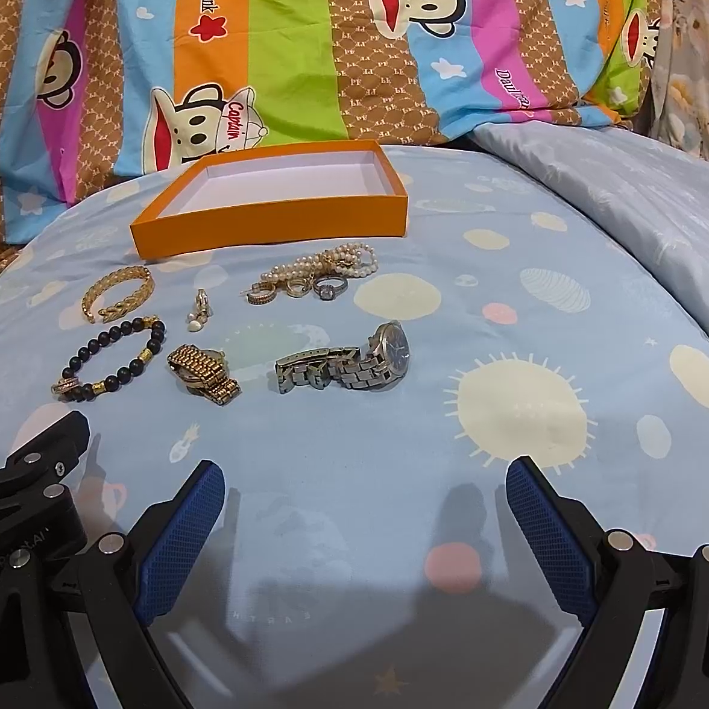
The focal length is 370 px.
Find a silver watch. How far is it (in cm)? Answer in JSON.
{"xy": [386, 359], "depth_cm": 15.8}
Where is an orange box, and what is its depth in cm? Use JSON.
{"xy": [278, 185], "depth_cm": 34.5}
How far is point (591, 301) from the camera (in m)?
0.209
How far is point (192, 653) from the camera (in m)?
0.085
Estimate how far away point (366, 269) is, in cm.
22.4
